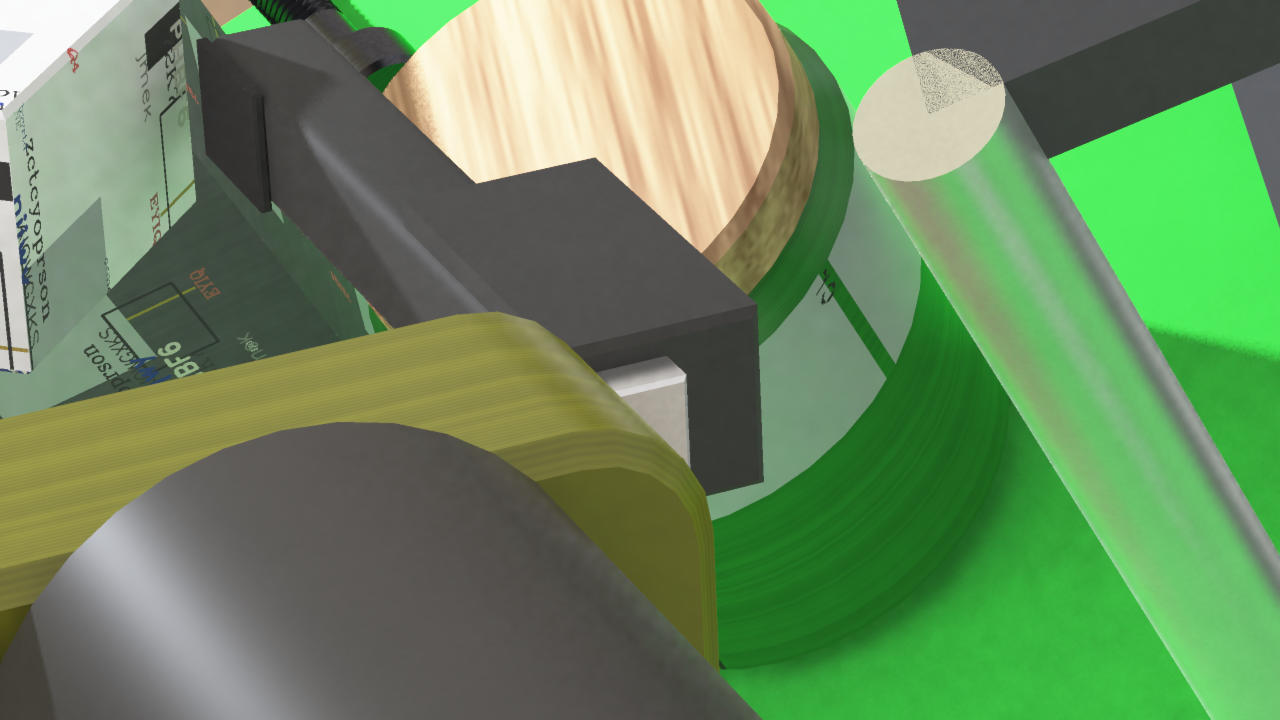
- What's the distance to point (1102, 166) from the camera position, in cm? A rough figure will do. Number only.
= 101
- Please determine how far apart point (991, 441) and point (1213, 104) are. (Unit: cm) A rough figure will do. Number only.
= 8
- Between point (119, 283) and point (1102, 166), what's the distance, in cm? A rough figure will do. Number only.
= 18
